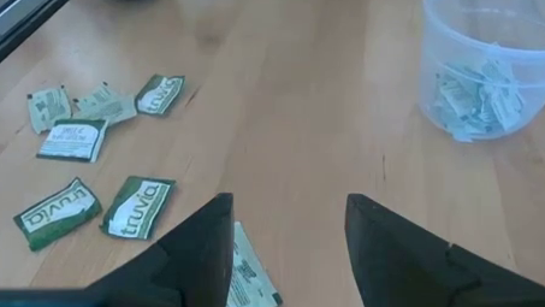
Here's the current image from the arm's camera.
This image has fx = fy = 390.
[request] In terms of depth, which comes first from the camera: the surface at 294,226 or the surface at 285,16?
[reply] the surface at 294,226
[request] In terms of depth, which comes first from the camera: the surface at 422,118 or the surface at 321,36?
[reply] the surface at 422,118
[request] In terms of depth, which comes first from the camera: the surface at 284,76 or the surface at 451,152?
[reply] the surface at 451,152
